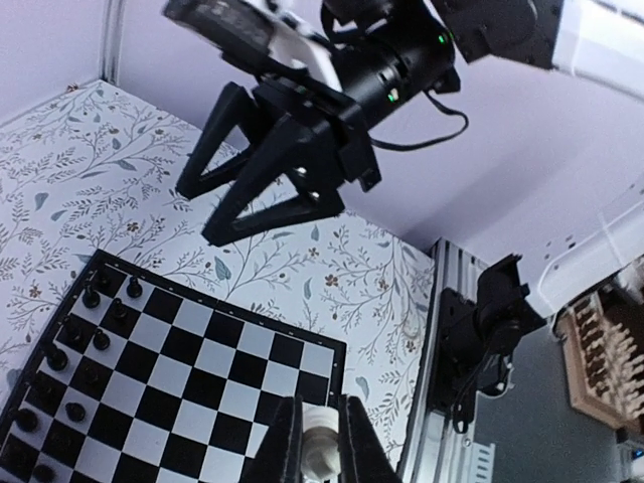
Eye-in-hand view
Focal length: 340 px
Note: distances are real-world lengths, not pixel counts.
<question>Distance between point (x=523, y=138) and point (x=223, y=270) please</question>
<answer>Between point (x=523, y=138) and point (x=223, y=270), the distance is 18.1 inches.</answer>
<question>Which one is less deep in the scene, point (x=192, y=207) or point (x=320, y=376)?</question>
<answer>Of point (x=192, y=207) and point (x=320, y=376), the shallower in depth is point (x=320, y=376).</answer>
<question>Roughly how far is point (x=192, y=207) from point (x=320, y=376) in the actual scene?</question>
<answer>Point (x=320, y=376) lies at a distance from point (x=192, y=207) of about 10.1 inches.</answer>
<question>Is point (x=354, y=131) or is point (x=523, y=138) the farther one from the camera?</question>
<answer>Of point (x=354, y=131) and point (x=523, y=138), the more remote from the camera is point (x=523, y=138).</answer>
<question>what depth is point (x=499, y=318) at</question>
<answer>Point (x=499, y=318) lies at roughly 12.5 inches from the camera.</answer>
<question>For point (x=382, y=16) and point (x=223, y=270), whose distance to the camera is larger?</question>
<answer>When point (x=382, y=16) and point (x=223, y=270) are compared by camera distance, the farther is point (x=223, y=270).</answer>
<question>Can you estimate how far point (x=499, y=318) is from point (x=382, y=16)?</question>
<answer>A straight line from point (x=382, y=16) to point (x=499, y=318) would be 11.8 inches long.</answer>
